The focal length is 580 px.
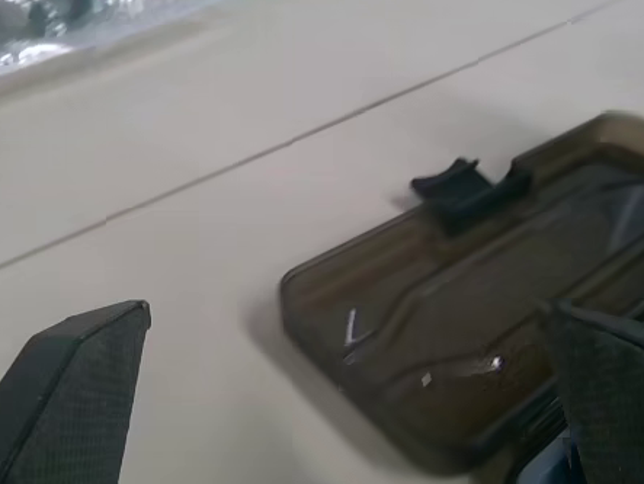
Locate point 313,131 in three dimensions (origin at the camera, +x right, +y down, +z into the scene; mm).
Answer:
(-5, -53, 280)

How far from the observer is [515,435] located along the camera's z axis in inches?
5.90

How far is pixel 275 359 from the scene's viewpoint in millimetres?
169

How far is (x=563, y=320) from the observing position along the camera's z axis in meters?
0.10

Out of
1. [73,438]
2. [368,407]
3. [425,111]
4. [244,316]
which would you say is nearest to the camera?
[73,438]

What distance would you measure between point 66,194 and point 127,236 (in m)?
0.04

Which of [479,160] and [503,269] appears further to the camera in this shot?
[479,160]

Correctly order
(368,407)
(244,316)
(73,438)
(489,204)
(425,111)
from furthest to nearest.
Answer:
(425,111)
(489,204)
(244,316)
(368,407)
(73,438)

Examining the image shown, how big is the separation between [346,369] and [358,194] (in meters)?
0.10

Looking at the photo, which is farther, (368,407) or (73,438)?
(368,407)

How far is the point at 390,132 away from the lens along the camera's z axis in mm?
279

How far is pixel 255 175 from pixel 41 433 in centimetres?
19.4

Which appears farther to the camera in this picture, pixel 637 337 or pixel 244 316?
pixel 244 316

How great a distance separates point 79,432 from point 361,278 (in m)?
0.13

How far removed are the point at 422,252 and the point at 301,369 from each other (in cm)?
6.6

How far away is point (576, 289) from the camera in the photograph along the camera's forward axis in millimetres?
192

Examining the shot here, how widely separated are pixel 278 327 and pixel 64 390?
11.5cm

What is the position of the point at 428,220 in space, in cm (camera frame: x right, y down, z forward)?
(4.0, -0.8, 21.9)

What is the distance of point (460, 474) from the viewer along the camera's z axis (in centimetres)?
14.3

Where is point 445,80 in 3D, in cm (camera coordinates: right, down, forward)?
(6.8, -9.0, 32.7)

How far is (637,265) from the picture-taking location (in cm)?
20.3

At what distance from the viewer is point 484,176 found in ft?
0.78

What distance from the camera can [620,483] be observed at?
78 millimetres
